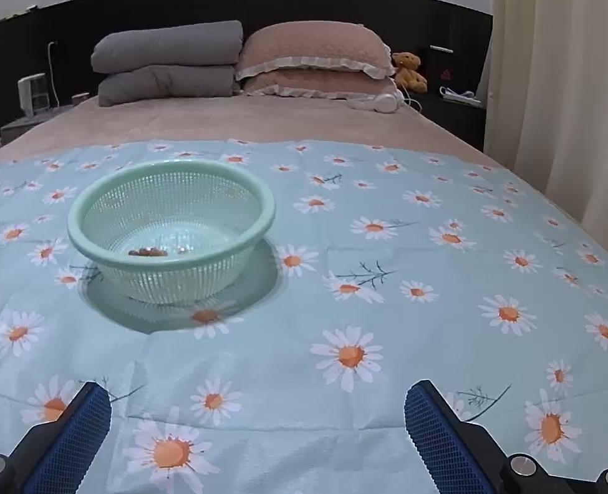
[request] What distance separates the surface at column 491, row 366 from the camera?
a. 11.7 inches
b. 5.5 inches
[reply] a. 11.7 inches
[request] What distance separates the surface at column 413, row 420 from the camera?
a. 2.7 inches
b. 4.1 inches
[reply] b. 4.1 inches
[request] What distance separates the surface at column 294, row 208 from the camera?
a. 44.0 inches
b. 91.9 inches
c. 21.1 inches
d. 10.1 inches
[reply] c. 21.1 inches
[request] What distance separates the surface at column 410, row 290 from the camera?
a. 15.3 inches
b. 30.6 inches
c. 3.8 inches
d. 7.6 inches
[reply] a. 15.3 inches
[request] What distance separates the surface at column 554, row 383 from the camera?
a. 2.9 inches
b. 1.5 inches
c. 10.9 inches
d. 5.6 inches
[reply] c. 10.9 inches
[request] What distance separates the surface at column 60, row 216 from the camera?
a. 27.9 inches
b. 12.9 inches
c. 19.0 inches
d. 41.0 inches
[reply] c. 19.0 inches
